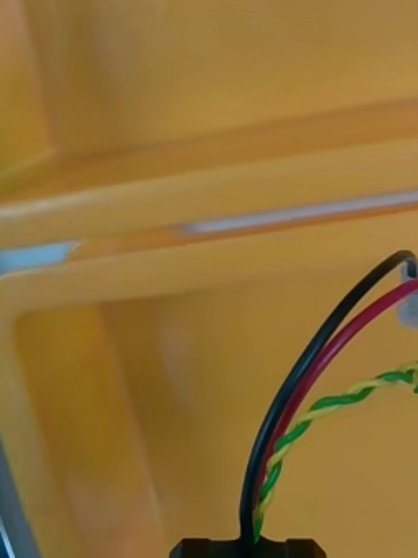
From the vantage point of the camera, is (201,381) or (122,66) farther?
(201,381)

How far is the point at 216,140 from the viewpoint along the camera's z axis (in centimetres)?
24.1

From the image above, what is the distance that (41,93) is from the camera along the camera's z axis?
25.8 cm

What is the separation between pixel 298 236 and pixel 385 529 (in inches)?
6.72

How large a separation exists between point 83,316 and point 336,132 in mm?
128

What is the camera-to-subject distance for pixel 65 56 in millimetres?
252

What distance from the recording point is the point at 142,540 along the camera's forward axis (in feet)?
0.97

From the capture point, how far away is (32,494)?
0.24 meters

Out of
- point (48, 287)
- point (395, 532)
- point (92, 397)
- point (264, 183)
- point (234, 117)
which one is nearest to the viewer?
point (264, 183)

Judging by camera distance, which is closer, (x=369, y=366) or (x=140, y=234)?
(x=140, y=234)

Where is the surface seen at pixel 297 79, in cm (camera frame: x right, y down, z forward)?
(3.3, -7.4, 23.8)

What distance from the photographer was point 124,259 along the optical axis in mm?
204

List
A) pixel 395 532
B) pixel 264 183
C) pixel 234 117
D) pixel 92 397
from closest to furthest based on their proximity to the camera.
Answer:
pixel 264 183 → pixel 234 117 → pixel 92 397 → pixel 395 532

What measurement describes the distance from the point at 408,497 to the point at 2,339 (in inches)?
7.33

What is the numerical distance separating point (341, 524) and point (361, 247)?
0.16 m

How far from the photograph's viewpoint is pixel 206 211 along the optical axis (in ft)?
0.64

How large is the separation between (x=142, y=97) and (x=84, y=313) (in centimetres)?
9.0

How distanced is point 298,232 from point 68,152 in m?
0.12

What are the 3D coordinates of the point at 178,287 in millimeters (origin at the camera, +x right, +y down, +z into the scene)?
(-9, 2, 204)

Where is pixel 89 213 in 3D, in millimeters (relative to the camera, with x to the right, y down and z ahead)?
(-36, -20, 202)

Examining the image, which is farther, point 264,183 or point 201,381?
point 201,381

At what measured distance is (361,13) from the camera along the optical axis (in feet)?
0.74

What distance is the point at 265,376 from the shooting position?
0.919 ft
